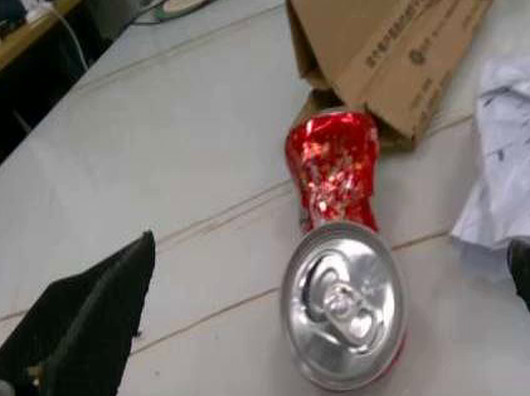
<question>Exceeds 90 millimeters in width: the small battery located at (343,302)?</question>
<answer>No.</answer>
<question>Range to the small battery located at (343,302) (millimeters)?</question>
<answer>Depth: 175 millimeters.</answer>
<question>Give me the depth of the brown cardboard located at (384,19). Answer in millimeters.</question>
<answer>I'd say 313 millimeters.</answer>
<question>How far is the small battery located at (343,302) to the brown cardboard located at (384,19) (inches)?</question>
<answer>About 8.2 inches, straight-line.</answer>
